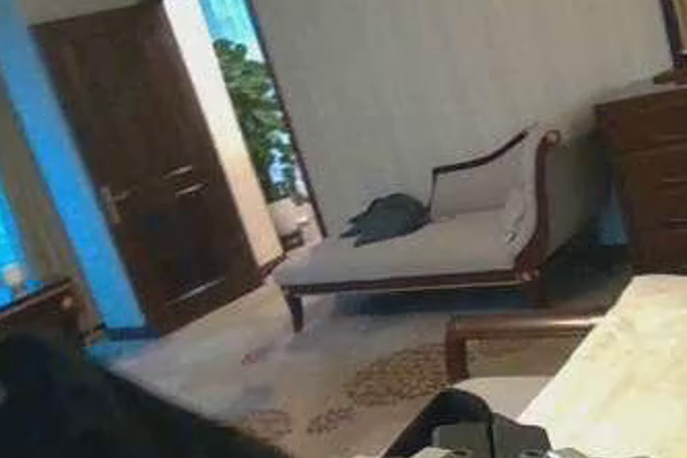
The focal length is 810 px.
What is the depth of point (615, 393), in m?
1.50
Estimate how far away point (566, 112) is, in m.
3.29
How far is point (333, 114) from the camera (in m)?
4.68
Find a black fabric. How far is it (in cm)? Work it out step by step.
Position in the image: (399, 215)
Opposite edges: (347, 227), (425, 208)
Apparent size = sqrt((425 - 347)^2 + (227 - 208)^2) = 80 px
True size ≈ 46.8 cm
Distance = focal length * true size / apparent size = 810 * 46.8 / 80 = 473.9 cm
